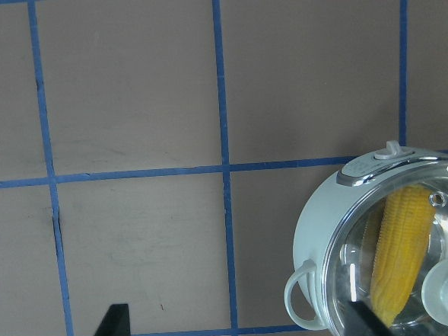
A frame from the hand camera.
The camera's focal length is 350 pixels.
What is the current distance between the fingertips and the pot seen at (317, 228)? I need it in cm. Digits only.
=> 24.8
